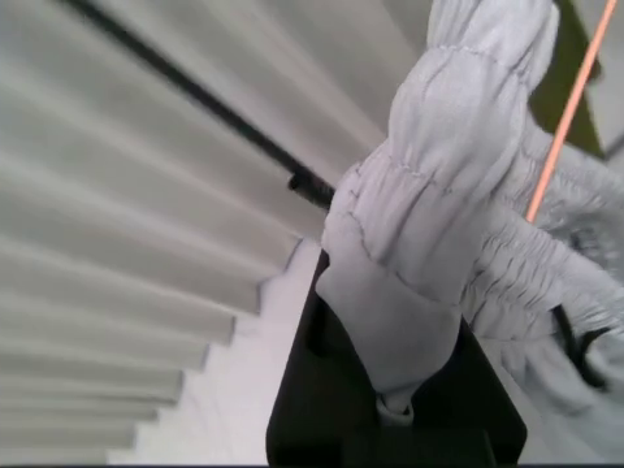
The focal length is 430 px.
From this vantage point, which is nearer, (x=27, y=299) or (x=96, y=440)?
(x=27, y=299)

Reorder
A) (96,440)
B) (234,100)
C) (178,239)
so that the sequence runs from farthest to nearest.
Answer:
(96,440) → (178,239) → (234,100)

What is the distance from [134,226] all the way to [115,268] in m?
0.135

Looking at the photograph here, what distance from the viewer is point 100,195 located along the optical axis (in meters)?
1.119

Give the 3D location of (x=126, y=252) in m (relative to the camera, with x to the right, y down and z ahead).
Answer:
(-0.550, 0.056, 1.271)

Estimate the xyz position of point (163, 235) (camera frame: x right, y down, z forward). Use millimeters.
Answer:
(-456, 6, 1312)

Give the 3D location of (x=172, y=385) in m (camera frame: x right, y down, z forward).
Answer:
(-0.558, 0.606, 1.698)

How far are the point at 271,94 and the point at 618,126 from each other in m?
0.908

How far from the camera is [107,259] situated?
4.040 feet

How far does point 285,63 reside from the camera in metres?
1.077

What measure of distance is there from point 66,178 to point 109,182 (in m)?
0.097

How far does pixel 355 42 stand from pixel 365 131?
0.285 metres

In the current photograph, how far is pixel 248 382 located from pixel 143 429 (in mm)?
619

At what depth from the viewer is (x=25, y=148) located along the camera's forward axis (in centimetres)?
97.0

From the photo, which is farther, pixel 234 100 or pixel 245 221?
pixel 245 221

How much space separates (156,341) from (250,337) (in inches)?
13.11

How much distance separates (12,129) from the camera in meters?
0.936

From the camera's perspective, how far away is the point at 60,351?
4.344 feet

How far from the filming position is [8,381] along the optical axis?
50.30 inches

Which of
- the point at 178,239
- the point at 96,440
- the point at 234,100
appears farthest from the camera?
the point at 96,440

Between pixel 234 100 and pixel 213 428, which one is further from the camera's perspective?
pixel 213 428

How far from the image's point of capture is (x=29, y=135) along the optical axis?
96.1 centimetres

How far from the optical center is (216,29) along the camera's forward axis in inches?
38.34
